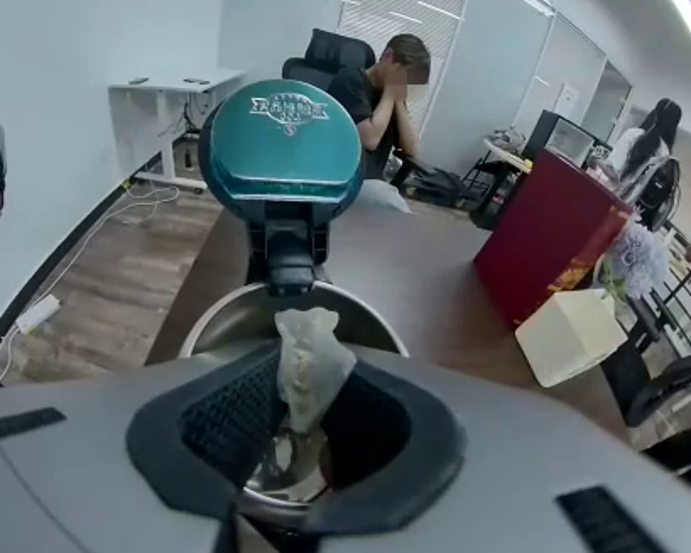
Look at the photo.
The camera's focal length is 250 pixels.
Looking at this photo, what's the depth of the point at [539, 195]? Use cm. Return JSON. -> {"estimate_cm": 38.9}
Can you tell how far the point at [286, 43] is from the camera? Use cm. Return JSON. -> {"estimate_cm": 159.4}
The point at [85, 132] — depth? Use cm. Return JSON. -> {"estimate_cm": 78.9}
Which lies at the greater depth: the point at [306, 9] or the point at [311, 273]? Return JSON. -> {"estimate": "point at [306, 9]"}
At what distance from the camera does the point at [136, 261] appear? Use cm. Return JSON. -> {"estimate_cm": 106.7}
